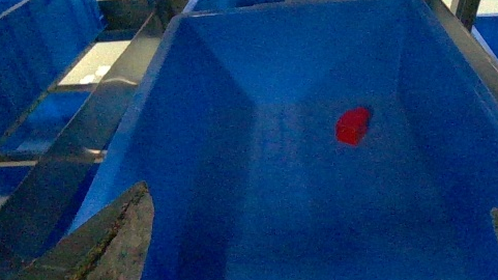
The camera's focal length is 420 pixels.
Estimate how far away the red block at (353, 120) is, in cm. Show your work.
Physical size ≈ 5.6 cm
Endpoints: (348, 144), (356, 107)
Size in the image = √((356 - 348)² + (144 - 107)²) = 38 px
Distance from the camera = focal length × physical size / size in the image = 420 × 5.6 / 38 = 61.9 cm
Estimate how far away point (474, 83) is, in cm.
40.6
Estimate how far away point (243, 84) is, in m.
0.67
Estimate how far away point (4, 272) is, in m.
0.46
